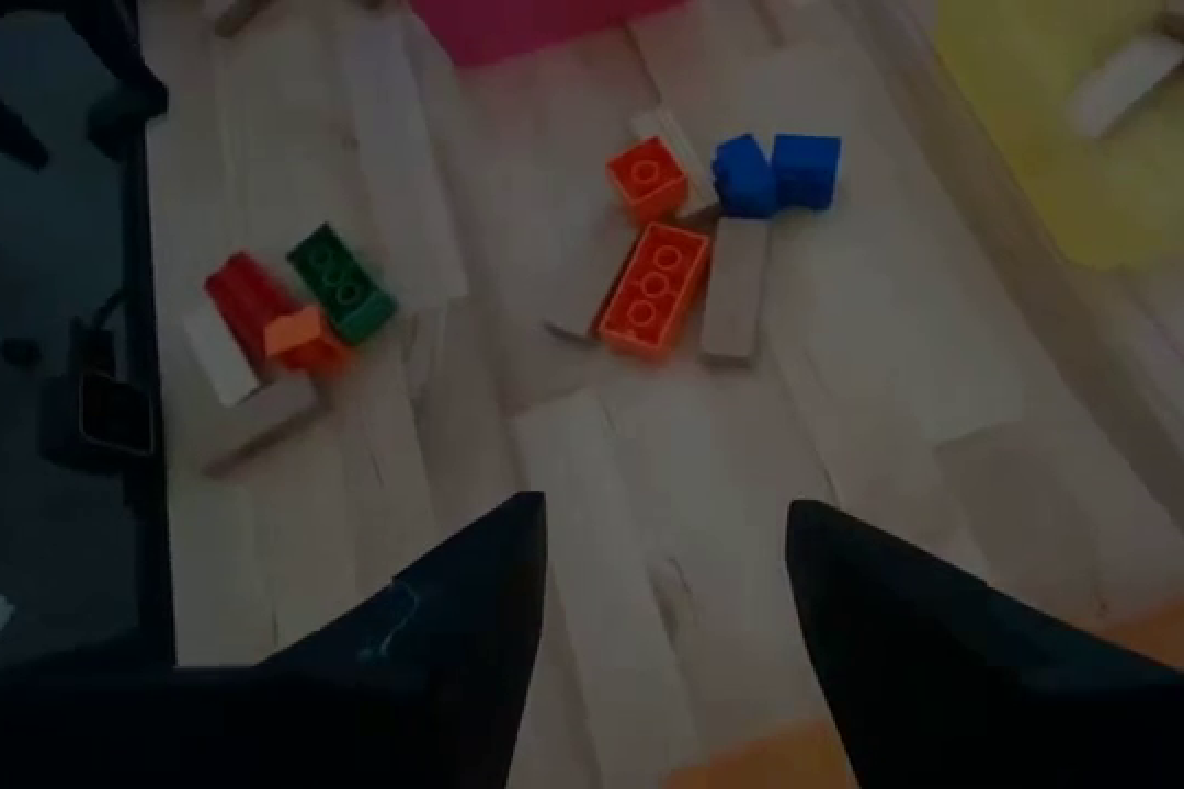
Project the centers of the green brick at (360, 305) and the blue brick at (744, 176) onto the image's horizontal axis. Which end of the resulting interval, right or left, comes from the green brick at (360, 305)?
[A] left
[B] right
-> A
Turn this picture upside down. Is the blue brick at (744, 176) then on the right or left of the green brick at (360, 305)?
[A] left
[B] right
-> A
